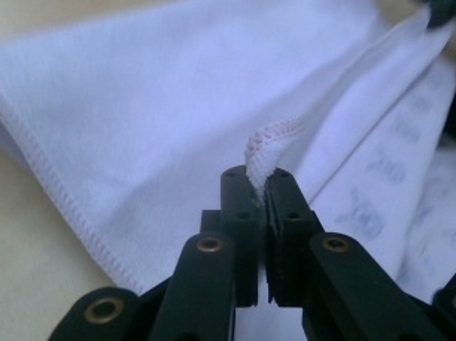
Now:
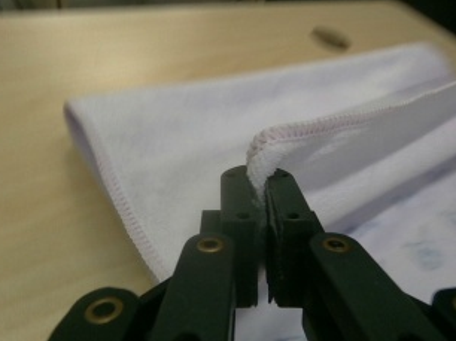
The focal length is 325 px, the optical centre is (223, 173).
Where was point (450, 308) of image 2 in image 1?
on the gripper
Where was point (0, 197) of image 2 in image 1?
out of view
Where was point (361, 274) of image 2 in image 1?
on the gripper
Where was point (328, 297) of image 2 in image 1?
on the gripper
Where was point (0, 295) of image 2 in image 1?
out of view
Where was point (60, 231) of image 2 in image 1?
out of view
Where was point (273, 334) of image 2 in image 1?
out of view
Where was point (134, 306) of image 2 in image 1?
on the gripper
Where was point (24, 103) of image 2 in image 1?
out of view
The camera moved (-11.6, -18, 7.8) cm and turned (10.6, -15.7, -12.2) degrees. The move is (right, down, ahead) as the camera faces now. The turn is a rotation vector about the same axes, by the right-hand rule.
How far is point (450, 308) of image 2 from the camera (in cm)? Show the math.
In image 1: it moves with the camera, so can't triangulate
Estimated depth ≈ 5.4 cm
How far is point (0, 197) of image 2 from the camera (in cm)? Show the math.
In image 1: out of view, so can't triangulate
Estimated depth ≈ 16.6 cm
